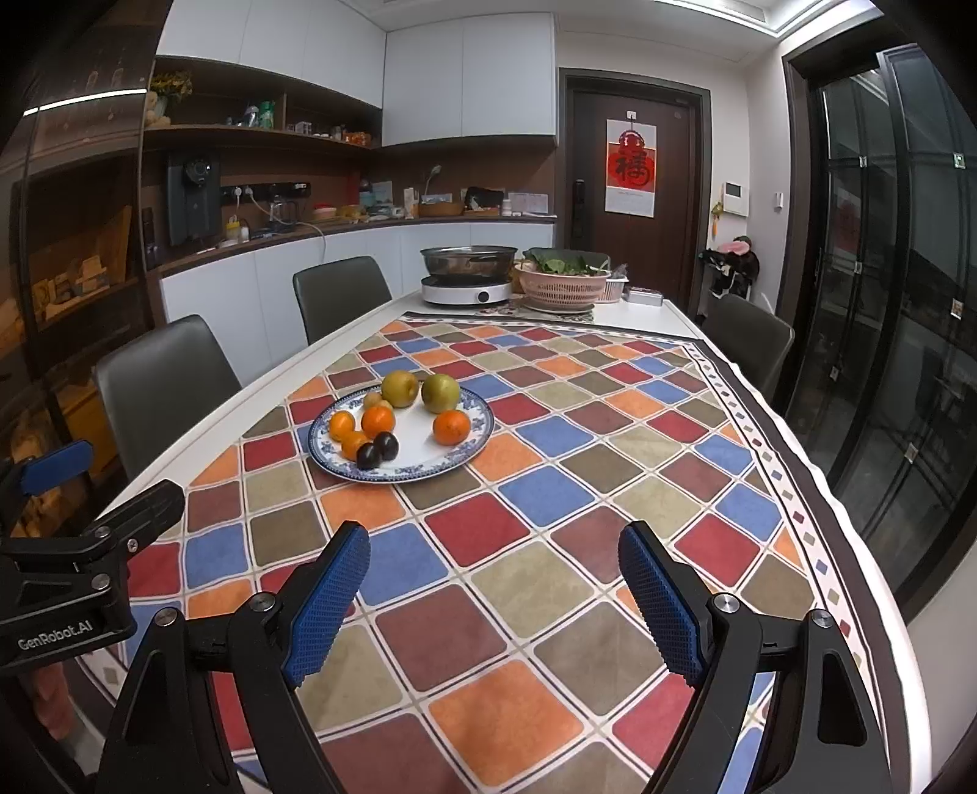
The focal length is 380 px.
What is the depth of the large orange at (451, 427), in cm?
41.0
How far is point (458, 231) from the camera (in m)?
1.965
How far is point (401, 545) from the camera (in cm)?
29.1
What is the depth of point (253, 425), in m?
0.447
